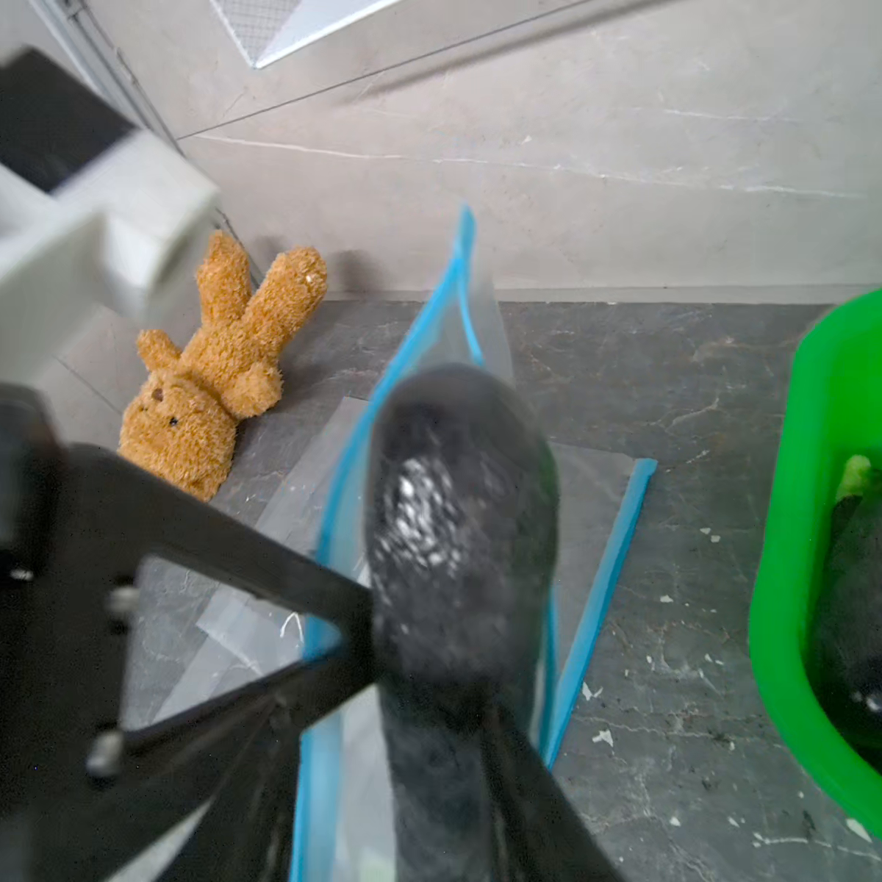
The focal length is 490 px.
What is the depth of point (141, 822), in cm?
7.7
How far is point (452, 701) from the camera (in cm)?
9.1
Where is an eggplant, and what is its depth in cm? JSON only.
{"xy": [869, 614], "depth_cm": 21.9}
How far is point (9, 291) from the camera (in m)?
0.09
